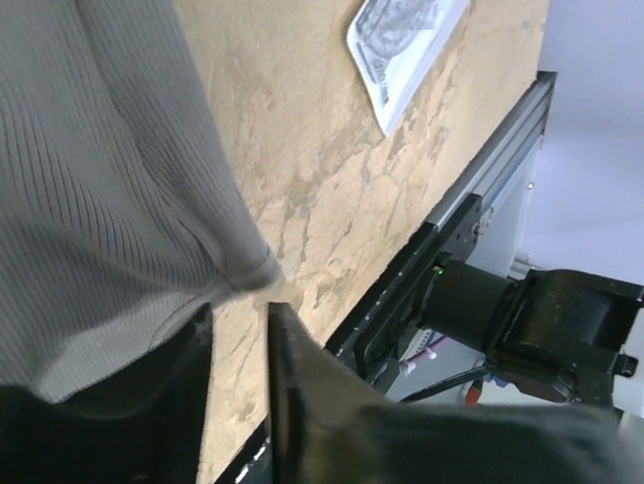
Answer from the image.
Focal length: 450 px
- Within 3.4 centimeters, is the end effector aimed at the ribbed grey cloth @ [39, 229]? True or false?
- false
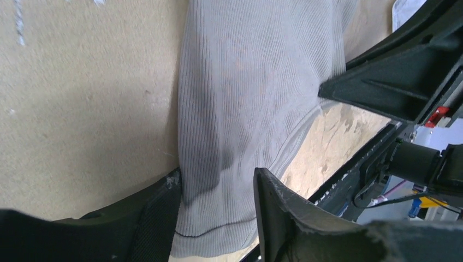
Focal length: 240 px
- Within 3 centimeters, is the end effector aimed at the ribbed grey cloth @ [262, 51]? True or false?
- false
